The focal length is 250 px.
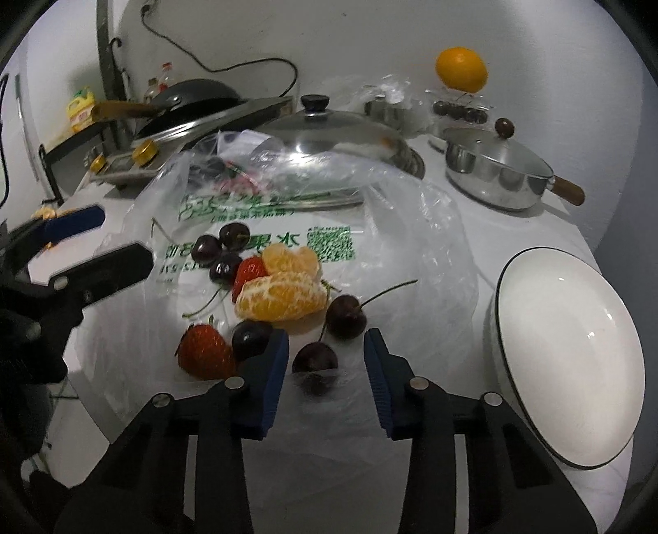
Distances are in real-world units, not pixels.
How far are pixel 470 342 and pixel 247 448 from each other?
0.503ft

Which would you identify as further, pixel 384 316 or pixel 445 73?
pixel 445 73

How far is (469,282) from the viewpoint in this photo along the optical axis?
12.7cm

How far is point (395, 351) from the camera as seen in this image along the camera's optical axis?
0.437 ft

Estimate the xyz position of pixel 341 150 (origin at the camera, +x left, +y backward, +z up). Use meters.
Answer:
(-0.020, -0.290, 0.145)

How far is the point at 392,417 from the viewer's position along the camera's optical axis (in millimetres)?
64

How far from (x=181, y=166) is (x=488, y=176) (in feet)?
1.092

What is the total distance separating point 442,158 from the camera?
383 millimetres

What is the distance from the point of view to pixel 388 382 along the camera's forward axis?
0.257 feet

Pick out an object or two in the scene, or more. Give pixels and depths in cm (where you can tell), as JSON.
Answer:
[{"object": "white bowl", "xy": [583, 357]}, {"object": "strawberry", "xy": [205, 351], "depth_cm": 12.4}]

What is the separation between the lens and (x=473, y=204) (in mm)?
270

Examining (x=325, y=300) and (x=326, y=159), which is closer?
(x=325, y=300)

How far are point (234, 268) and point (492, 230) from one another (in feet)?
0.853

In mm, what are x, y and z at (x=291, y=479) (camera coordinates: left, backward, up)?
(17, -95, -108)

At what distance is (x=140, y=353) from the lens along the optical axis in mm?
145

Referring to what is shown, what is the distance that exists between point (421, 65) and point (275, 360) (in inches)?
24.30

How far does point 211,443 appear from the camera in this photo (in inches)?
1.91
